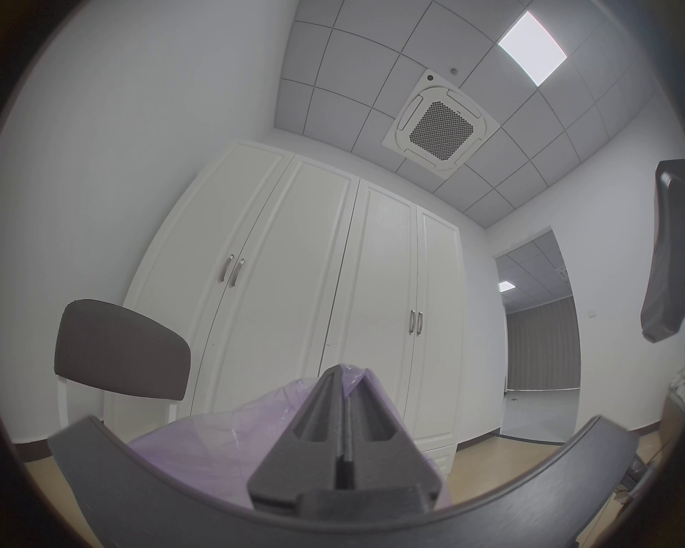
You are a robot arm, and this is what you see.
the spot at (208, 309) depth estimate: 0.546 metres.
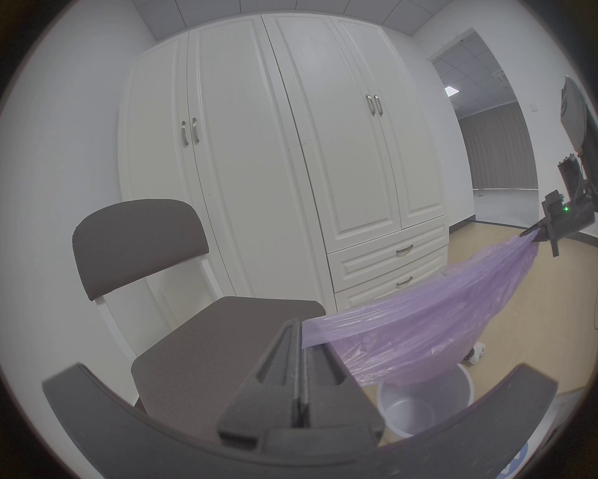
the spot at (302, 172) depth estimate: 0.574 metres.
